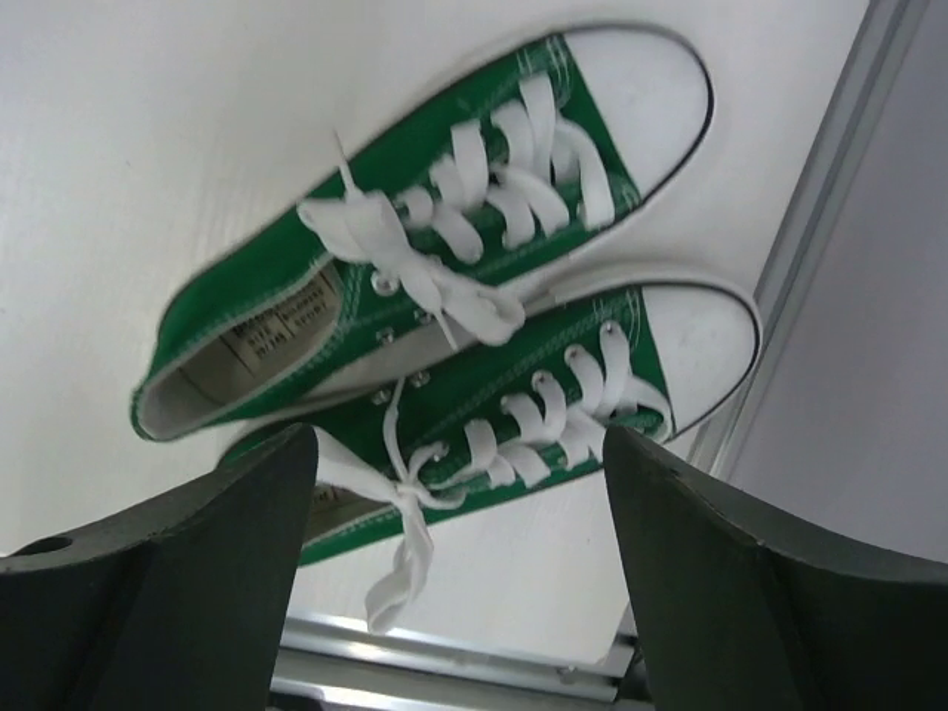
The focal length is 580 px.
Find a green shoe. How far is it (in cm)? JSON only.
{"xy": [360, 288], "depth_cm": 19.5}
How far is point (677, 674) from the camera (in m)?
0.098
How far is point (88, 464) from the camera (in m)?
0.264
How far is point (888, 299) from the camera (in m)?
0.273
